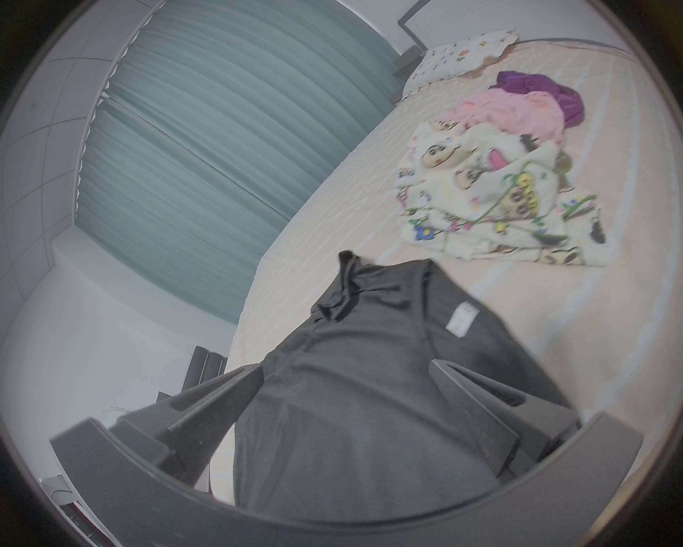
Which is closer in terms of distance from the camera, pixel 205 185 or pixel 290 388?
pixel 290 388

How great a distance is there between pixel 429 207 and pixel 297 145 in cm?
145.3

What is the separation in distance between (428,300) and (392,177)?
36.6cm

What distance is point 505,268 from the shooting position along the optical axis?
149 millimetres

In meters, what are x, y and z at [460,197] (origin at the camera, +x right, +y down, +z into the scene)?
(0.134, -0.086, 0.177)

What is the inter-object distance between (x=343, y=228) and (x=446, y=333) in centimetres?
37.8

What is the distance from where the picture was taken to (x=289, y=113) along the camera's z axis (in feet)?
3.559

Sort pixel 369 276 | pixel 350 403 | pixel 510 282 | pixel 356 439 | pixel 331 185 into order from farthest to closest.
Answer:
pixel 331 185, pixel 369 276, pixel 350 403, pixel 356 439, pixel 510 282

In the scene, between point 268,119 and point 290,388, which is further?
point 268,119

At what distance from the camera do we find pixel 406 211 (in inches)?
10.72

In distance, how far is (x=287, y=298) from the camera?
525 millimetres

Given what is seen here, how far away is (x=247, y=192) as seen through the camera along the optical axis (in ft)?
4.556

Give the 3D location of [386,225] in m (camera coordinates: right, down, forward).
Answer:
(0.088, -0.093, 0.345)

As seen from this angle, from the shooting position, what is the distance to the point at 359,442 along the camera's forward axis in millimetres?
158

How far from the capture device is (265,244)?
170.1 centimetres

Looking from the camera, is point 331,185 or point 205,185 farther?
point 205,185

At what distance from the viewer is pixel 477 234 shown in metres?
0.164

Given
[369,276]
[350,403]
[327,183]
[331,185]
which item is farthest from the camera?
[327,183]

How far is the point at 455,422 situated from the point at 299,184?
1632mm

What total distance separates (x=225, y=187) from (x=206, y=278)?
1.054 metres

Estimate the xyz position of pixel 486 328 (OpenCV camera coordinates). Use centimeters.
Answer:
(13.2, 5.0, 13.7)

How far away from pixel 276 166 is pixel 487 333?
5.334ft

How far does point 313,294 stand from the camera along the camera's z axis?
16.46 inches
